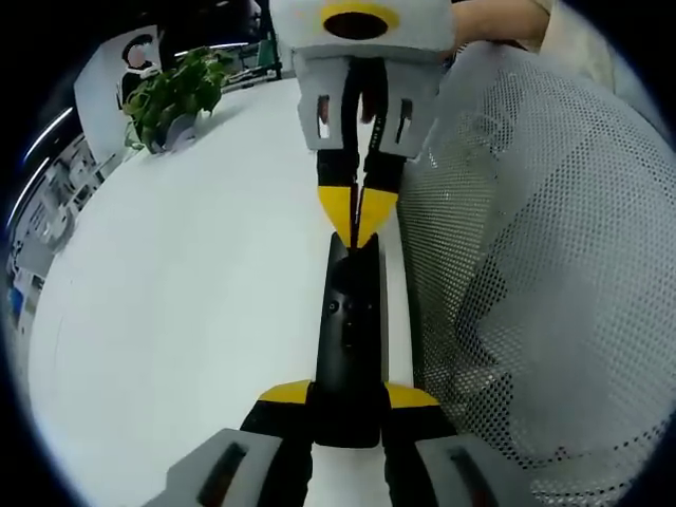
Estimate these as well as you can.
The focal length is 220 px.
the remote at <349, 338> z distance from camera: 13.0 cm
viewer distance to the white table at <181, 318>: 14.9 cm
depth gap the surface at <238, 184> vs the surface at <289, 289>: 8.5 cm
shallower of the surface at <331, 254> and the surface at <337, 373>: the surface at <337, 373>
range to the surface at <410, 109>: 9.6 cm
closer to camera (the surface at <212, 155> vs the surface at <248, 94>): the surface at <212, 155>
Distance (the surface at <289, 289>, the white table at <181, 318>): 10.4 cm
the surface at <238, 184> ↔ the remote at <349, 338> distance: 24.4 cm
